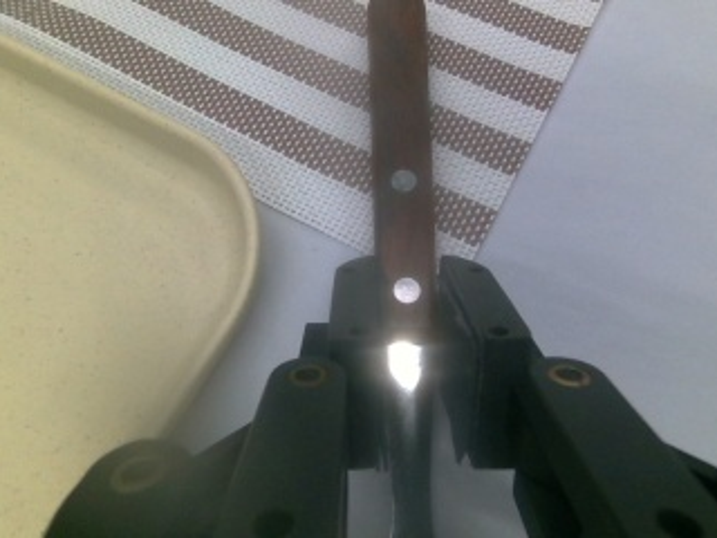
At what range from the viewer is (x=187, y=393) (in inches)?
3.84

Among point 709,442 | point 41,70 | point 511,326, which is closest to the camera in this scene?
point 511,326

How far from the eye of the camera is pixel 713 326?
10.6 centimetres

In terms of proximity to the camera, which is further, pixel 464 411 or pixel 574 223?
pixel 574 223

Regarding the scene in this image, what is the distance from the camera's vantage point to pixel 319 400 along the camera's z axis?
0.061m

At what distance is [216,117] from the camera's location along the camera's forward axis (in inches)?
5.10

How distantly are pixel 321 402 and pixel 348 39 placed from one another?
111 millimetres

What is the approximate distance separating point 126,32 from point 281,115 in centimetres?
5.5

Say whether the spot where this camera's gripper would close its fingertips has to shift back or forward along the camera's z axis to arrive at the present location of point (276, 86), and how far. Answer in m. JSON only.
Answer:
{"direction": "forward", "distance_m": 0.020}

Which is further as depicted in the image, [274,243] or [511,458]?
[274,243]

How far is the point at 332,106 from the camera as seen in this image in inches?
5.09

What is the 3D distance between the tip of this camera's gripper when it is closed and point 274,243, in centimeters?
3.3

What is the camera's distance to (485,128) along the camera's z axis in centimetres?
12.5

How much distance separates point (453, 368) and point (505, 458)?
0.015 metres

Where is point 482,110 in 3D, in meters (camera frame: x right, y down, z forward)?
(0.033, -0.041, 0.127)

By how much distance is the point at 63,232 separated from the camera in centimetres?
11.7

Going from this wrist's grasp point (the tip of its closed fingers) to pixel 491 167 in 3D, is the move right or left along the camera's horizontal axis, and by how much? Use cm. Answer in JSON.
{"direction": "right", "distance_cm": 2.3}

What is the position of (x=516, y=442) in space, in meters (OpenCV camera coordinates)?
(0.023, 0.025, 0.069)

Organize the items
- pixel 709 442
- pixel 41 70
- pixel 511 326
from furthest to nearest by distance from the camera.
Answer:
pixel 41 70 → pixel 709 442 → pixel 511 326

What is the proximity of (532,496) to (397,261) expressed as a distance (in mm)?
42

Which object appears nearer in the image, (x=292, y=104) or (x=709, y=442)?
(x=709, y=442)

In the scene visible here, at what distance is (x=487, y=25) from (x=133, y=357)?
0.414 ft

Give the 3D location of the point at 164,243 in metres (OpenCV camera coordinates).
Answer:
(-0.045, -0.006, 0.114)

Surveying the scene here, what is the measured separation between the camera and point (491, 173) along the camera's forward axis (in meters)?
0.121

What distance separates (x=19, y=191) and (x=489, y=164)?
0.117 meters

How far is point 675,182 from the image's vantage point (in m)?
0.118

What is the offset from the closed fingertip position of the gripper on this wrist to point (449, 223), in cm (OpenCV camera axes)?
(1.2, -1.7, 0.4)
